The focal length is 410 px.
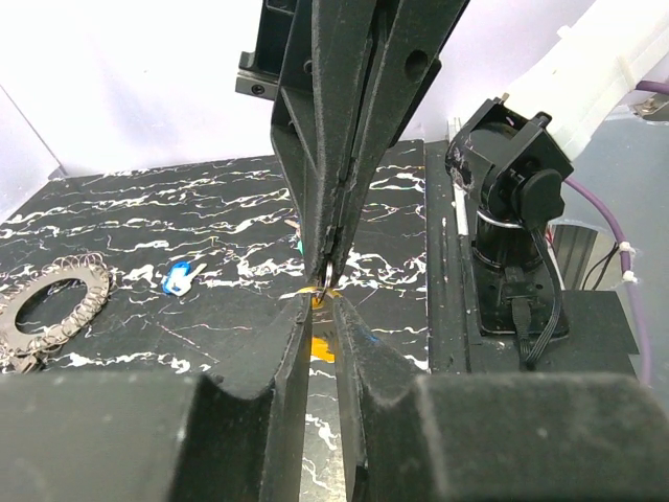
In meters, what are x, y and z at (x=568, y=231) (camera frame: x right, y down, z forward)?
(0.251, -0.024, 0.423)

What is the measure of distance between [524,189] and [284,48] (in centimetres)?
21.7

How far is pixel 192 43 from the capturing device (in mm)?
585

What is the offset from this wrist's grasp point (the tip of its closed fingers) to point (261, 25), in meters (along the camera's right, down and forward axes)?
(-0.024, -0.111, 0.015)

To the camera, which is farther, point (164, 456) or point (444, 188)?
point (444, 188)

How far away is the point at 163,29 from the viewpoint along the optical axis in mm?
579

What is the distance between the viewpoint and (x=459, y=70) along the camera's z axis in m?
0.566

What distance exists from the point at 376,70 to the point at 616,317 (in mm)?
326

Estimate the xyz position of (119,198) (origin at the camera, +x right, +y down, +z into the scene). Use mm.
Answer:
(-340, -92, 667)

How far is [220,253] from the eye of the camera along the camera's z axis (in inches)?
19.96

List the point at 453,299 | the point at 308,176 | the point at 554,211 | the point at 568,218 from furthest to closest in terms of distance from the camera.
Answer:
the point at 568,218, the point at 453,299, the point at 554,211, the point at 308,176

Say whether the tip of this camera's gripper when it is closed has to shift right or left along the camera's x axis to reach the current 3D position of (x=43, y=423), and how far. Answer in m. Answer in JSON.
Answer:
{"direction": "left", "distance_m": 0.020}

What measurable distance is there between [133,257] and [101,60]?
334mm

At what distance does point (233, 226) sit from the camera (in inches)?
21.37

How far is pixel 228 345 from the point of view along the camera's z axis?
401mm

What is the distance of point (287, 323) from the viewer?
11.1 centimetres

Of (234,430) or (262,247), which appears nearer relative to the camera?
(234,430)

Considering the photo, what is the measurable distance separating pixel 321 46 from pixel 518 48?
52.5cm

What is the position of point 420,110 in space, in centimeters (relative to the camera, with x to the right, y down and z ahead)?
(14.2, -21.8, 61.9)

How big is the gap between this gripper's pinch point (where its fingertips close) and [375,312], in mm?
252

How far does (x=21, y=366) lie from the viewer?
1.419 feet

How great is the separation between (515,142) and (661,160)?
0.979ft

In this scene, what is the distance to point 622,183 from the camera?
452 millimetres

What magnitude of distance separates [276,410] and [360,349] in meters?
0.031

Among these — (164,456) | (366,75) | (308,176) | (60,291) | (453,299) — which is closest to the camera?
(164,456)

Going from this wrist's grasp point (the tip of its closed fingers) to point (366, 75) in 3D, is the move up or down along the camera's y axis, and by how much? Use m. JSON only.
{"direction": "up", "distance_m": 0.076}

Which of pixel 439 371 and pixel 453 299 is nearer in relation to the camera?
pixel 439 371
